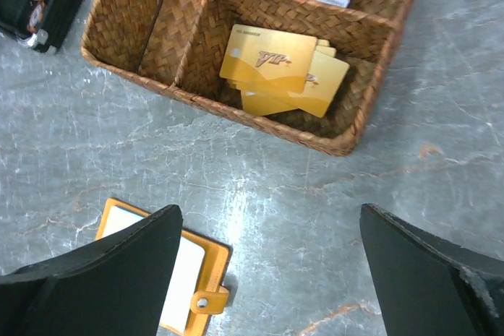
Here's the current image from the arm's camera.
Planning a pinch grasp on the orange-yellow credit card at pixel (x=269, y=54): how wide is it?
5.7 centimetres.
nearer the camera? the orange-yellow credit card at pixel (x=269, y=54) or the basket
The orange-yellow credit card.
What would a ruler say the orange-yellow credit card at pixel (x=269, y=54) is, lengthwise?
8.3 centimetres.
